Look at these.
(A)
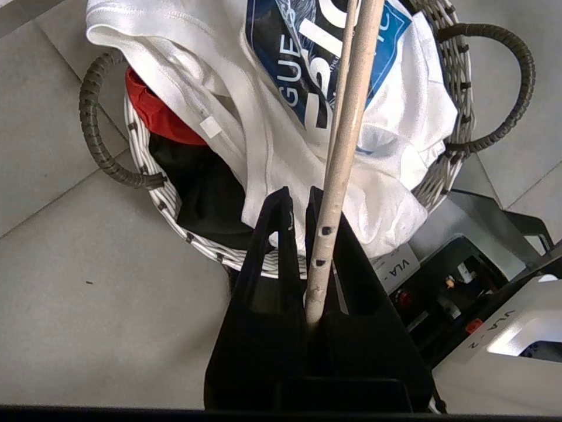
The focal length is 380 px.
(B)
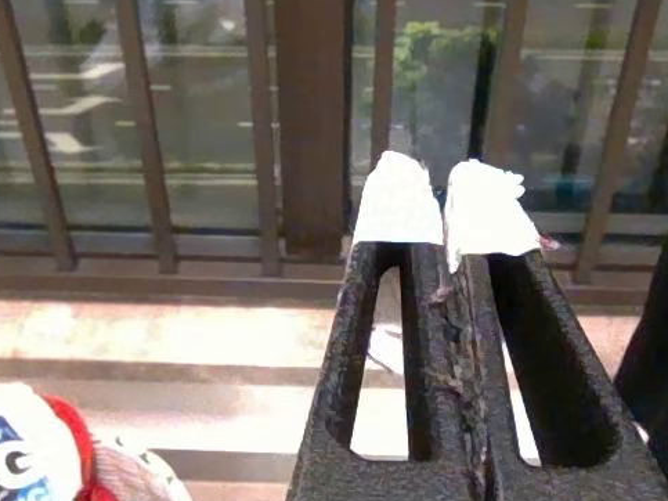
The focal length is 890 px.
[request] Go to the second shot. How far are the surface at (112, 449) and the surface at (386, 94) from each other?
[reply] 475 mm
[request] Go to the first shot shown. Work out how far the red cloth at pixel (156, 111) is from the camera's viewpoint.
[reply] 362 mm
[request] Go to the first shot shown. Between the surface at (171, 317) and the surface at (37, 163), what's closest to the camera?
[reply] The surface at (37, 163)
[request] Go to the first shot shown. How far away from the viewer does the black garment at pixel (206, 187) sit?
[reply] 387 mm
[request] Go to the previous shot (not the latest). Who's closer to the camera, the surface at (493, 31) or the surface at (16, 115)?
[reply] The surface at (493, 31)
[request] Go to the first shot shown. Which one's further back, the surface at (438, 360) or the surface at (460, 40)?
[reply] The surface at (438, 360)
